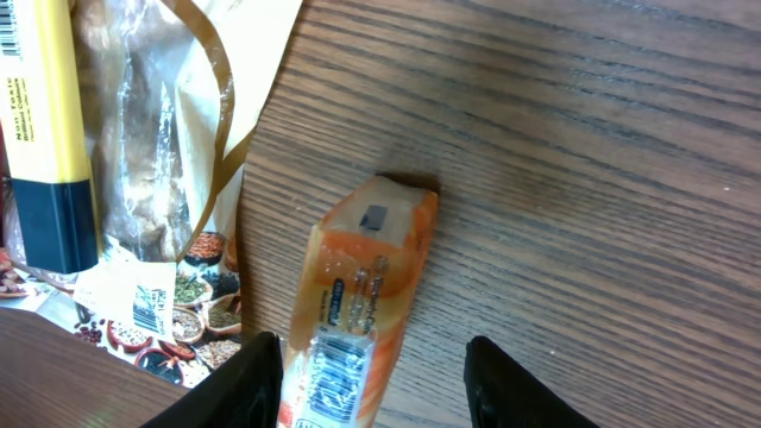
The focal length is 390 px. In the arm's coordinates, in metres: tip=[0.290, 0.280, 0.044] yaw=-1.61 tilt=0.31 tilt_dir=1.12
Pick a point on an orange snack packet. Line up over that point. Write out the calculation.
Orange snack packet: at (373, 233)
Spot straight below the gripper: (378, 349)
Error right in the picture ≈ -0.002 m
Error up in the picture ≈ 0.029 m
Picture right, in the arm's axes = (cos(yaw), sin(yaw)) = (cos(-1.61), sin(-1.61)) = (-0.039, -0.999)
Picture up, in the arm's axes = (-sin(yaw), cos(yaw)) = (0.999, -0.039)
Move = error right · picture right + error up · picture up = -0.002 · (-0.039, -0.999) + 0.029 · (0.999, -0.039) = (0.029, 0.001) m
Goal = tip + move = (0.290, 0.280) + (0.029, 0.001) = (0.319, 0.281) m
Length of the move = √(0.029² + 0.001²) = 0.029 m
Lined up before the move (within 0.02 m)? 0.029 ≥ 0.02, so no
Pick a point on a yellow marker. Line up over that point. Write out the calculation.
Yellow marker: at (41, 111)
Spot straight below the gripper: (378, 349)
Error right in the picture ≈ -0.120 m
Error up in the picture ≈ 0.054 m
Picture right, in the arm's axes = (cos(yaw), sin(yaw)) = (cos(-1.61), sin(-1.61)) = (-0.039, -0.999)
Picture up, in the arm's axes = (-sin(yaw), cos(yaw)) = (0.999, -0.039)
Move = error right · picture right + error up · picture up = -0.120 · (-0.039, -0.999) + 0.054 · (0.999, -0.039) = (0.059, 0.118) m
Goal = tip + move = (0.290, 0.280) + (0.059, 0.118) = (0.349, 0.398) m
Length of the move = √(0.059² + 0.118²) = 0.132 m
Lined up before the move (within 0.02 m)? 0.132 ≥ 0.02, so no
